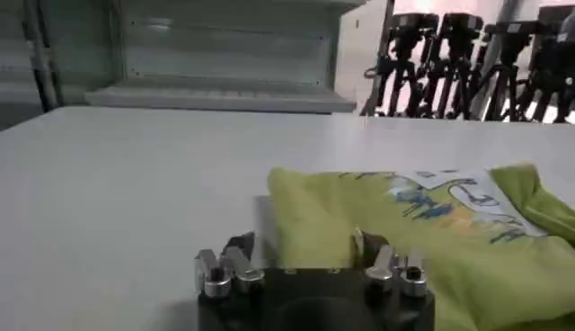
Prompt: Estimate the distance that separates the point at column 301, row 154 and the shirt located at column 423, row 229. [cm]
Response: roughly 21.4 cm

Prompt: Seen from the camera, which is farther off, the shirt located at column 423, row 229 or the point at column 239, row 22?
Response: the point at column 239, row 22

Prompt: please estimate depth for the point at column 216, row 129
[cm]
Response: roughly 47.9 cm

Prompt: How far is the point at column 300, row 89 to the point at column 239, row 22? [cm]
Response: roughly 37.6 cm

